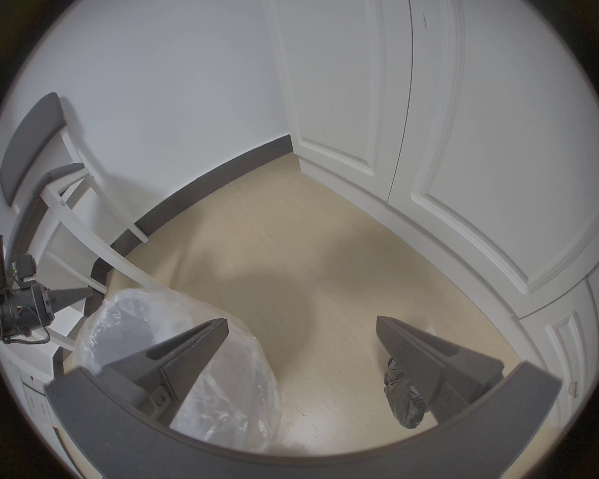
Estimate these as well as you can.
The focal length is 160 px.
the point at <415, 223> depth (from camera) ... 0.312 m
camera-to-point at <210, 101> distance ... 0.434 m
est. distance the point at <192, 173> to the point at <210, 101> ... 0.294 m
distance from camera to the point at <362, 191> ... 0.411 m
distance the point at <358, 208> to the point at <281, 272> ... 0.293 m
